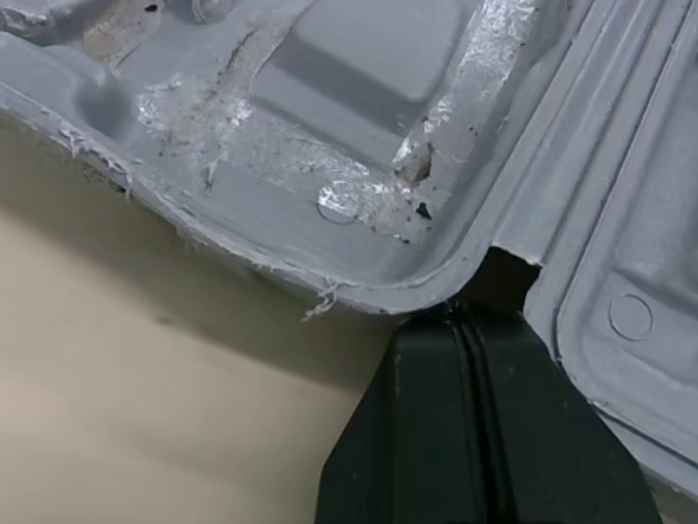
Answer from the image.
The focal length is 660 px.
The point at (468, 20) appears at a camera distance of 4.9 in.
The point at (114, 251) appears at a camera distance of 4.4 in.
The direct distance between the point at (571, 346) and the point at (660, 299) works out to 1.0 in.
distance from the point at (114, 251) to the point at (544, 44) is roughly 3.2 in
The estimated depth of the point at (217, 487) from the camera is 3.9 in.
For the point at (571, 346) versus the point at (544, 44), closer to the camera is the point at (571, 346).
The range from the camera to the point at (572, 246) is 3.8 in.
